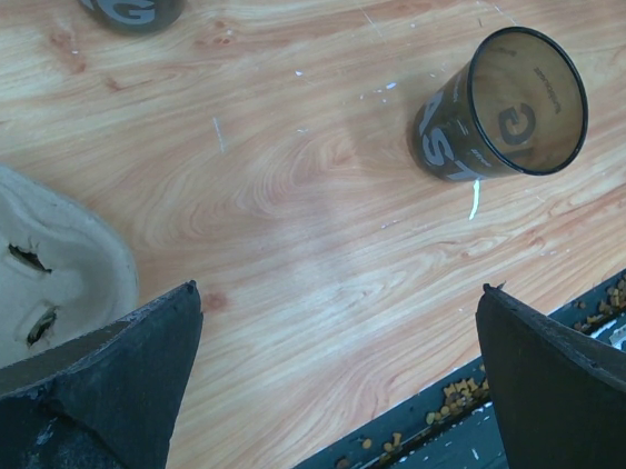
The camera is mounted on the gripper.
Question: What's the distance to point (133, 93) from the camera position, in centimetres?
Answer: 29.4 cm

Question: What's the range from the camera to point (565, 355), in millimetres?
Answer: 90 mm

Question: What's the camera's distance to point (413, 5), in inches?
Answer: 14.3 in

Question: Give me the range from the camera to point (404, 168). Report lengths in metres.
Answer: 0.347 m

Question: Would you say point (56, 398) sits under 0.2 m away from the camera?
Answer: yes

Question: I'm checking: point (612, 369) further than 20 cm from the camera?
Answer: no

